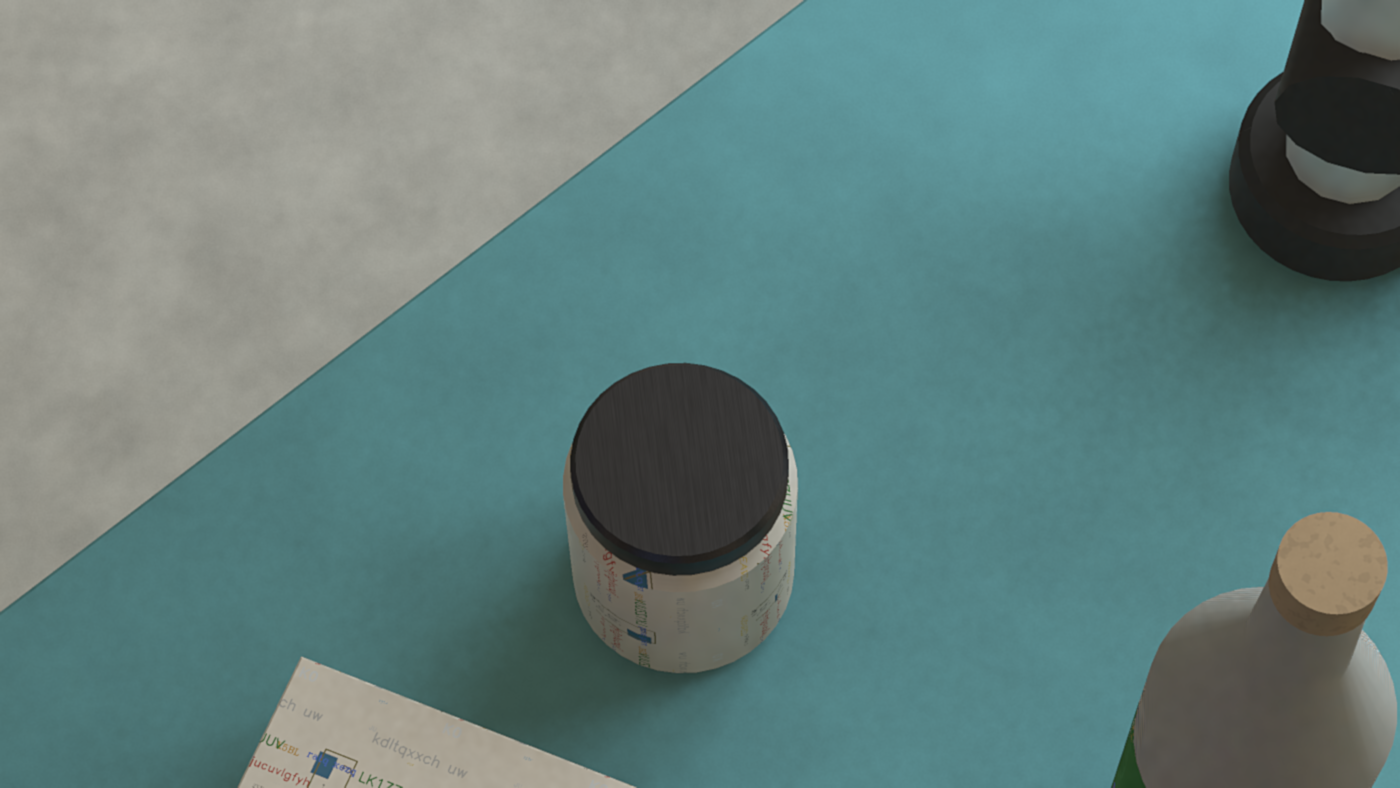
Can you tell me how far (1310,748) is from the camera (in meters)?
0.99

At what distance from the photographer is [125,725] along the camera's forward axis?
1.22 metres

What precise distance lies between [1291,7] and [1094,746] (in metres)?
0.32

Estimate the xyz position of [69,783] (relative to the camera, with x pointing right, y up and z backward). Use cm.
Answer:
(-22.7, -14.0, -121.2)

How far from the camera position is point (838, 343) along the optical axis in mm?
1282

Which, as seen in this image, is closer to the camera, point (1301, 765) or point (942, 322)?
point (1301, 765)

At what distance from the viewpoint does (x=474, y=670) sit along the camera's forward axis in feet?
4.03

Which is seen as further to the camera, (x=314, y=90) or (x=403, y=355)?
(x=314, y=90)

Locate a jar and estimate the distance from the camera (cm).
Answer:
(681, 517), 113.8 cm

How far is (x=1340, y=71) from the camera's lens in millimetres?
1172

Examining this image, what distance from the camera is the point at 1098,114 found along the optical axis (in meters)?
1.32

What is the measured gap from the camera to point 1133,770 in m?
1.06

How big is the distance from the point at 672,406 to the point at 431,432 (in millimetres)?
146

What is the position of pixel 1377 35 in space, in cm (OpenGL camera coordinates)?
(23.3, 12.3, -116.0)

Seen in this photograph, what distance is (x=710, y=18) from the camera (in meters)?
2.23

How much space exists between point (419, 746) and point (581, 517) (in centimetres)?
9.8

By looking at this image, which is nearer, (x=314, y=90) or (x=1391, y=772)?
(x=1391, y=772)

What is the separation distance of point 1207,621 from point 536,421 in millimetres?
341
